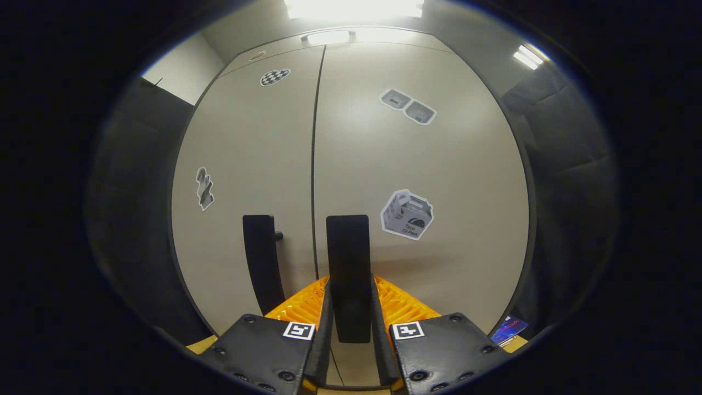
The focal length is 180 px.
depth to the surface at [352, 108]: 6.5 inches
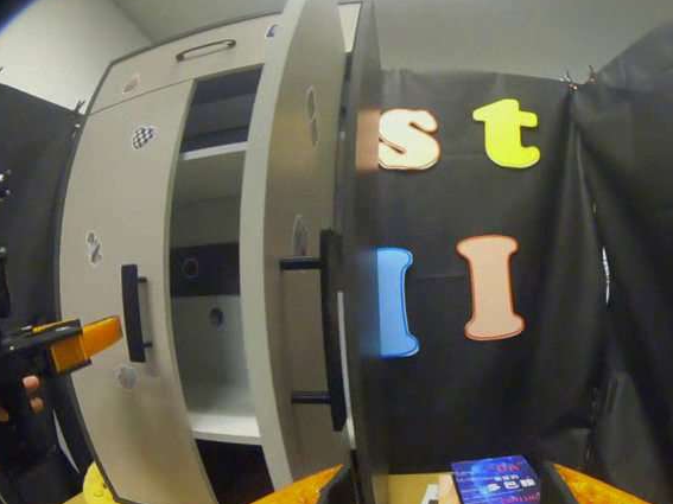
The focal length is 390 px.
depth to the surface at [627, 458]: 24.6 inches
